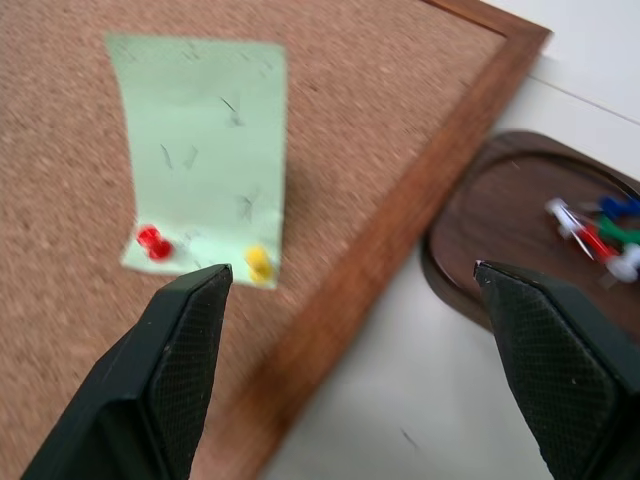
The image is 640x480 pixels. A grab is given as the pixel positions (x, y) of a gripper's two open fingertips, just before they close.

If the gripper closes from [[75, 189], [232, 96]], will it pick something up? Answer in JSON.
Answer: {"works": false, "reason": "slips"}

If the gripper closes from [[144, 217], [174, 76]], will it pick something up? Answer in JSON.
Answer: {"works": true}

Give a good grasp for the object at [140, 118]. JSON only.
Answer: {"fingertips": [[91, 128], [323, 138]]}

